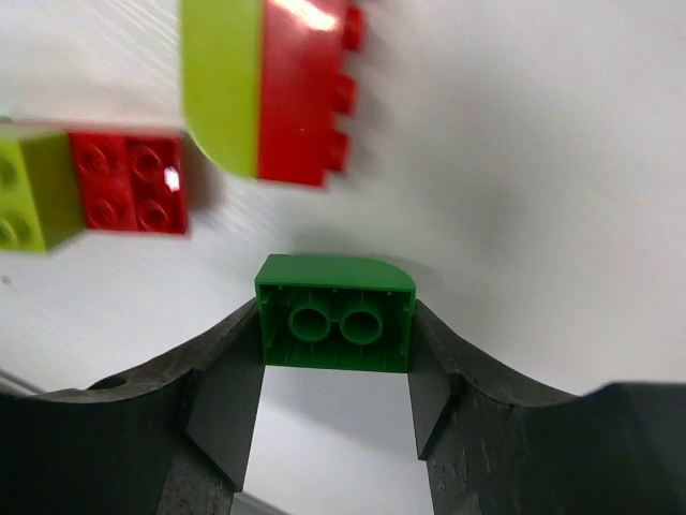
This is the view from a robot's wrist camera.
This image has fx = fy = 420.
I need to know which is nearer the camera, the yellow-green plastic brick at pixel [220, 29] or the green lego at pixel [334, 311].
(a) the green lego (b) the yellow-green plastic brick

b

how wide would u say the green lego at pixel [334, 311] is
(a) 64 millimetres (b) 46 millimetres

b

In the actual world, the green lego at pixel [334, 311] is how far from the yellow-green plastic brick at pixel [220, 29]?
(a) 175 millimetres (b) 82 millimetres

b

